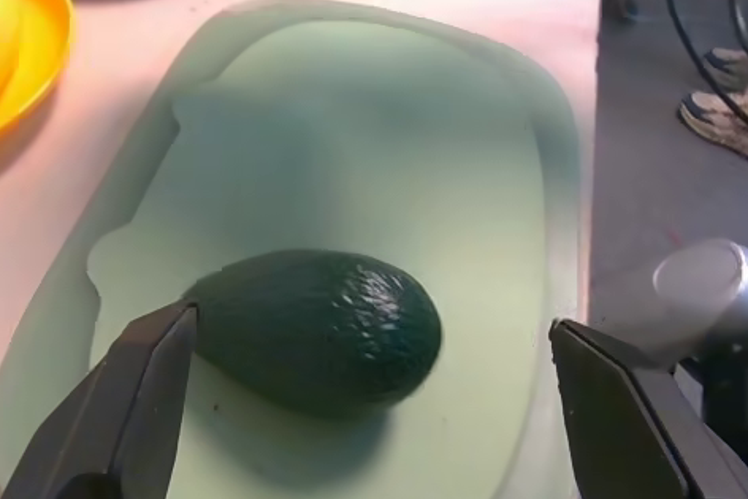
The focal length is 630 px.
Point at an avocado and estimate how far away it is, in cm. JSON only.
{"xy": [332, 335], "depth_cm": 19.1}
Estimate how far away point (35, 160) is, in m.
0.30
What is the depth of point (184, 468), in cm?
22.5
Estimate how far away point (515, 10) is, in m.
0.40
